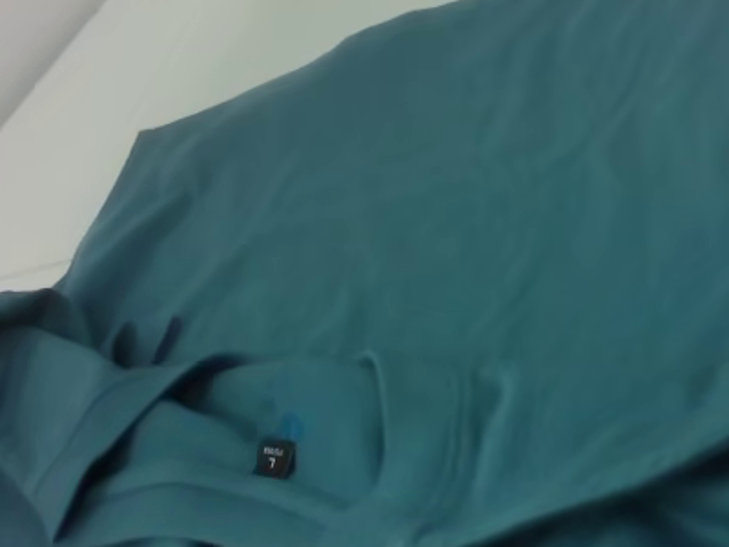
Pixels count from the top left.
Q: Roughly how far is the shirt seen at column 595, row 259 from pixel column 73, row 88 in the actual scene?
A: ~68.6 cm
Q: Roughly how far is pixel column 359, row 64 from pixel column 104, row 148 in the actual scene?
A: ~25.7 cm
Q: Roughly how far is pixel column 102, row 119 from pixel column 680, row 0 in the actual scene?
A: ~50.2 cm
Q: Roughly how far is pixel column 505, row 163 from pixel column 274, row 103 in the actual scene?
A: ~22.9 cm
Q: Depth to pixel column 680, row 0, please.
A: ~45.6 cm
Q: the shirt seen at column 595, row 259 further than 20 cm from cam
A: Yes
